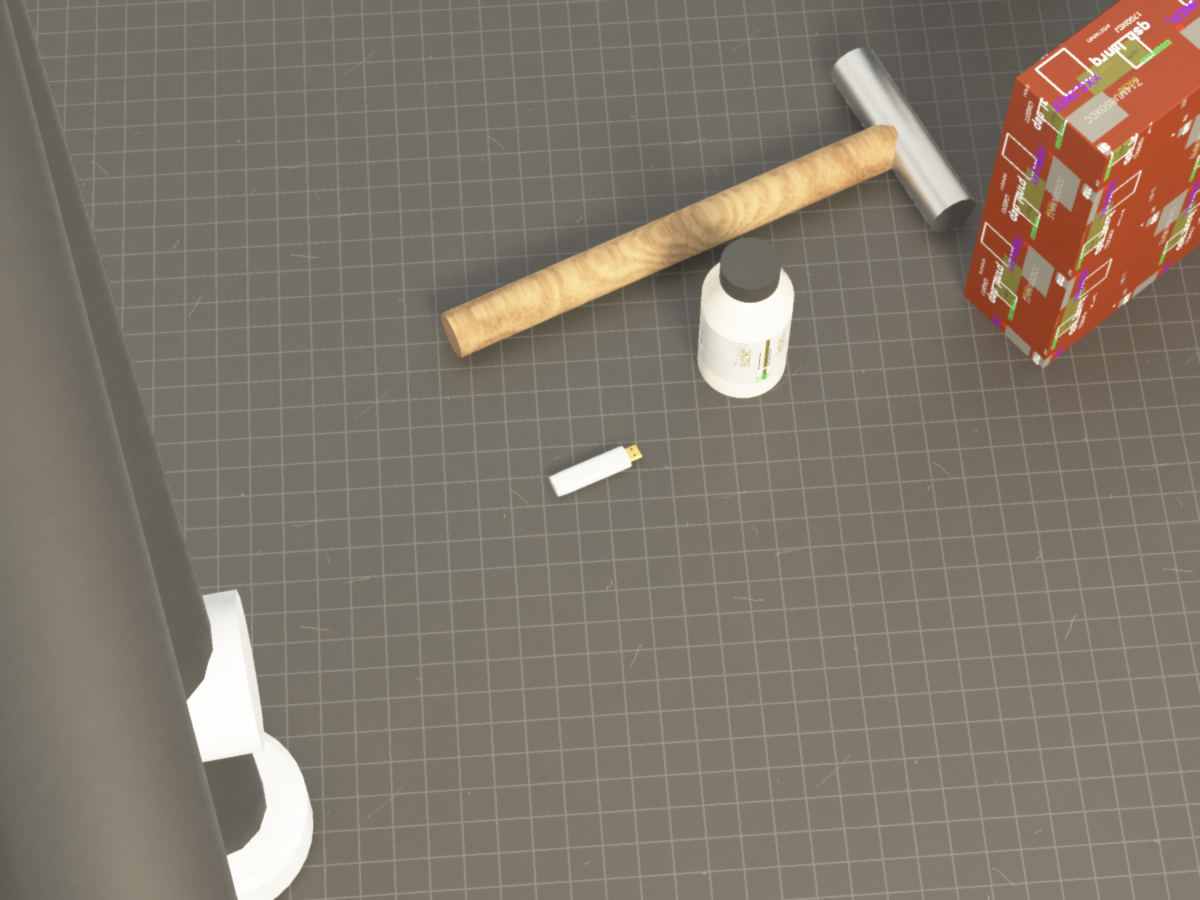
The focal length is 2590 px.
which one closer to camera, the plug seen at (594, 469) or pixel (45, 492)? pixel (45, 492)
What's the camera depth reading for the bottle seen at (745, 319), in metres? 1.28 metres
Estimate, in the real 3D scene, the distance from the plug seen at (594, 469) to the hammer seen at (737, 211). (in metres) 0.16 metres
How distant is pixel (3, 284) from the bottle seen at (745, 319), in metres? 0.74 metres
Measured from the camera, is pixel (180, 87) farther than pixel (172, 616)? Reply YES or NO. YES
